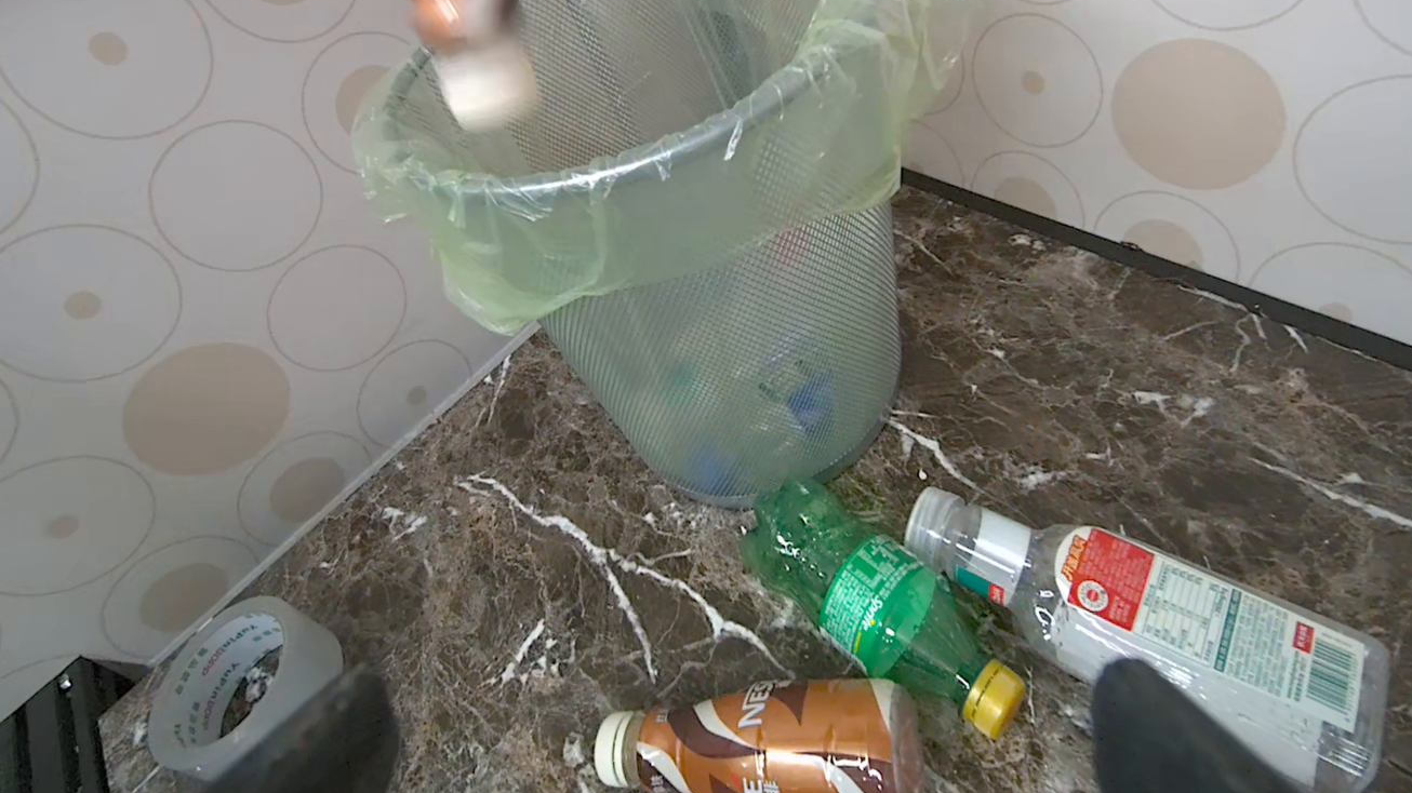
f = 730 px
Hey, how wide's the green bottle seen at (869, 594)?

2.1 inches

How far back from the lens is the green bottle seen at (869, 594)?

14.4 inches

